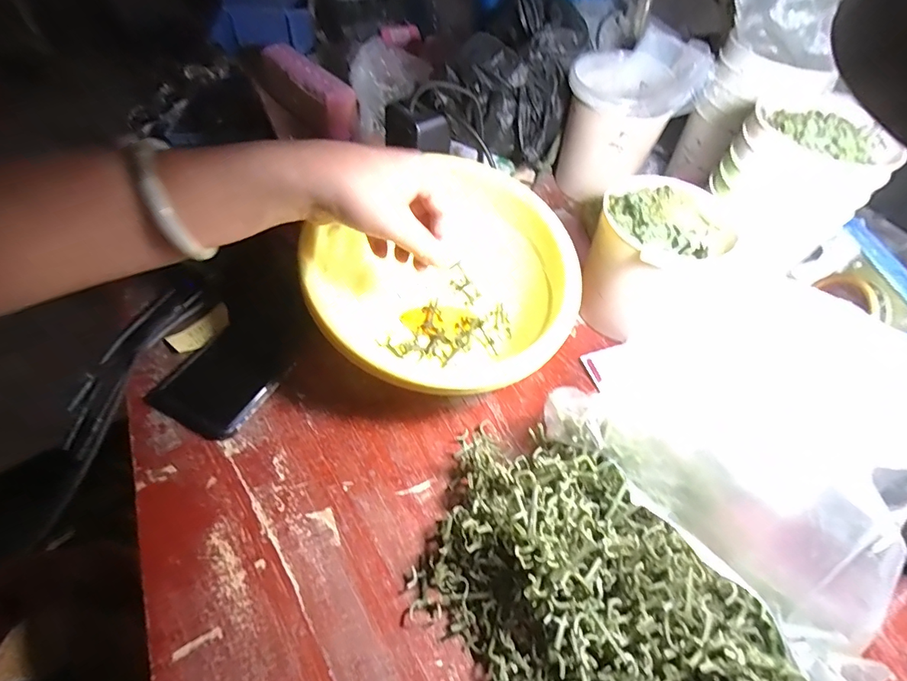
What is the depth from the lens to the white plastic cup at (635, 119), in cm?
54.9
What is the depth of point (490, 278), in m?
0.35
